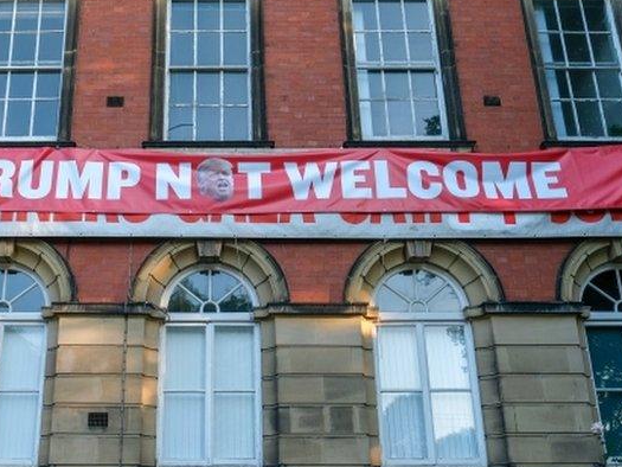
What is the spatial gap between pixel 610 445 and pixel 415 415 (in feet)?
6.91

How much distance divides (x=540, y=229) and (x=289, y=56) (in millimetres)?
3734

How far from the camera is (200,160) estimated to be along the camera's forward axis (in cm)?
981

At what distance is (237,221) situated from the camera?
958 centimetres

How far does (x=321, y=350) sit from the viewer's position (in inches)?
361

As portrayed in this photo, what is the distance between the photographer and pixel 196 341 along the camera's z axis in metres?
9.34

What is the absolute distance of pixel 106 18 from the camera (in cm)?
1062

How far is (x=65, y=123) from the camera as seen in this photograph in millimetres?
9965

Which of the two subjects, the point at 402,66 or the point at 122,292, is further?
the point at 402,66

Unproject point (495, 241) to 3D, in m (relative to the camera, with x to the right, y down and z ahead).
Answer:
(2.12, 0.08, 9.94)

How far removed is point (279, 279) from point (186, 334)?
1.23 metres

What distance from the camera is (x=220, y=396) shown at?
29.9 ft

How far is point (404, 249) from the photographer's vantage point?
9.80 meters

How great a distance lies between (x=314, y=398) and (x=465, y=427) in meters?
1.70

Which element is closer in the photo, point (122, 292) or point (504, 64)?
point (122, 292)

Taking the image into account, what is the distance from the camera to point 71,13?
1059 centimetres

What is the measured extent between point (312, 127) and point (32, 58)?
12.5 feet

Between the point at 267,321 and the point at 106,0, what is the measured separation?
15.9 feet

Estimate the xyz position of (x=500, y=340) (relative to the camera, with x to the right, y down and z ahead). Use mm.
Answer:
(2065, 1177, 9477)

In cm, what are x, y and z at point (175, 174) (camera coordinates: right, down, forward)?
(-160, -70, 969)
